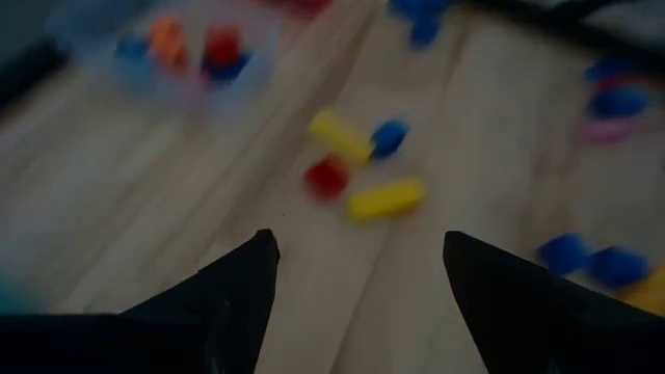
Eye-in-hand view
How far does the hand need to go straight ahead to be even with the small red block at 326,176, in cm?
approx. 20.7 centimetres
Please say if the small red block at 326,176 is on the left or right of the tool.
left
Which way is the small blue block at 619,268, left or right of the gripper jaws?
right
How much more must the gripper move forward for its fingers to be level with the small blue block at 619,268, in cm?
approx. 17.2 centimetres
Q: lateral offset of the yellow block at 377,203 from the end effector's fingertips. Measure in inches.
right by 1.2 inches
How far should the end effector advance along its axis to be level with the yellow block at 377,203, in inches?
approx. 7.9 inches
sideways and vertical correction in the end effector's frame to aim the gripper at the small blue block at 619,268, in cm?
right by 25.6 centimetres, down by 12.0 centimetres
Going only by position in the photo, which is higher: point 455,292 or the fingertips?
the fingertips
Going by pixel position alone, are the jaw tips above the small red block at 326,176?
no
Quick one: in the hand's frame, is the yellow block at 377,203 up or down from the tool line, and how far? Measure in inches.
down by 2.6 inches
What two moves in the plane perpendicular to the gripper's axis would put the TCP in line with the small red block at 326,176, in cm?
left by 1.8 centimetres, down by 4.1 centimetres
